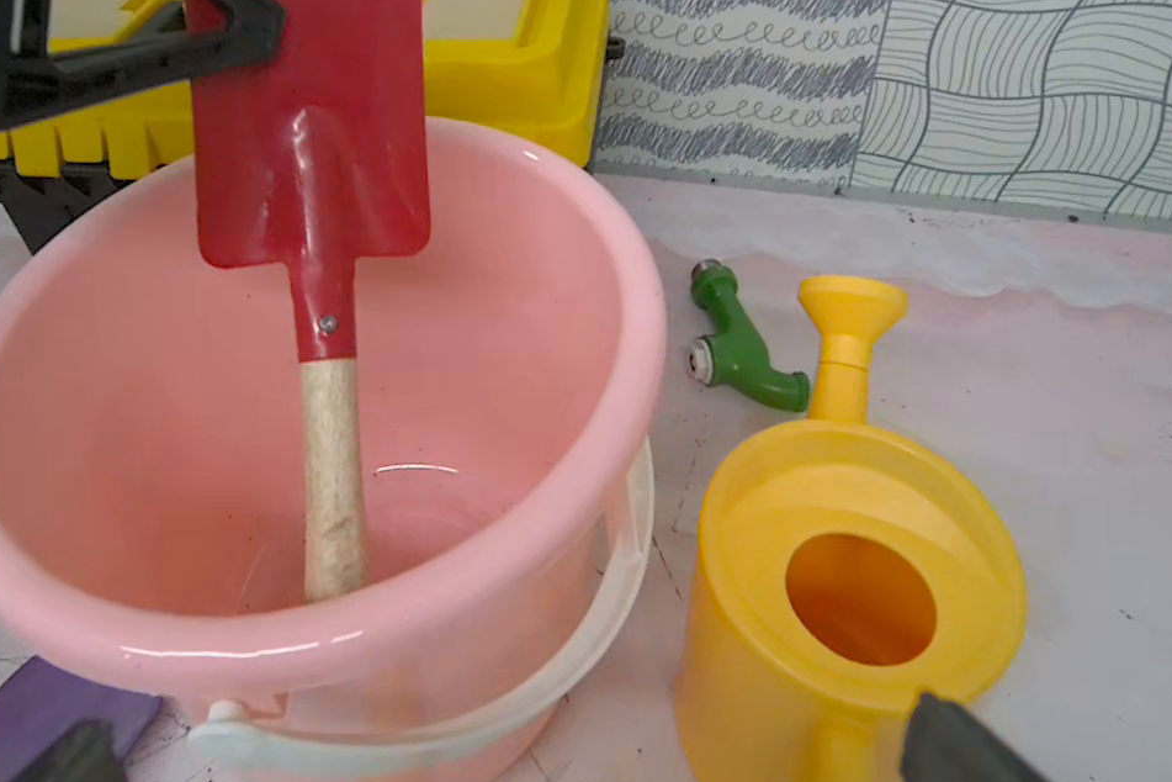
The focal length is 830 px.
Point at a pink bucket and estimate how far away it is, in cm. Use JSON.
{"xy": [118, 429], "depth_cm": 30.3}
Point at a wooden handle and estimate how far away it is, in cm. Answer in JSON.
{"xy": [333, 403], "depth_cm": 23.8}
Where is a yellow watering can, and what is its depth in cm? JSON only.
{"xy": [858, 593], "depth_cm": 26.7}
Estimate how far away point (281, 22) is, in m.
0.234
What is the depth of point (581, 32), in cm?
43.0
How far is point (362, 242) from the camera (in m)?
0.252
